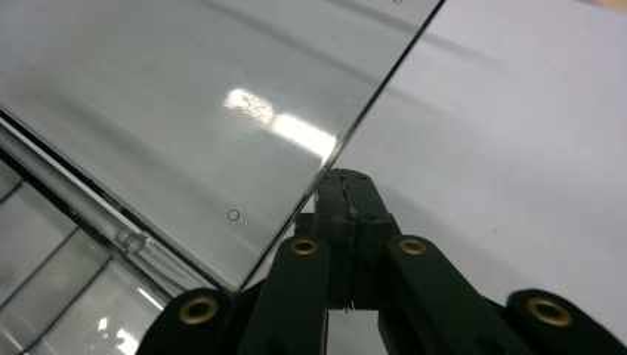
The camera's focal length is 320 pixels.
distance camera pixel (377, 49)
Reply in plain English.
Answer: Approximately 157 millimetres.
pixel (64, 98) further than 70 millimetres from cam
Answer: yes
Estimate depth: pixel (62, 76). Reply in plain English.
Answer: 163 millimetres, roughly.
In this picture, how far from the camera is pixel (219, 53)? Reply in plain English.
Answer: Roughly 162 millimetres.
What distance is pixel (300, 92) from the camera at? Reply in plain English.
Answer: Roughly 151 millimetres from the viewpoint.
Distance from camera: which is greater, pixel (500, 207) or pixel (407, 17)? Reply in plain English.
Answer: Looks like pixel (407, 17).
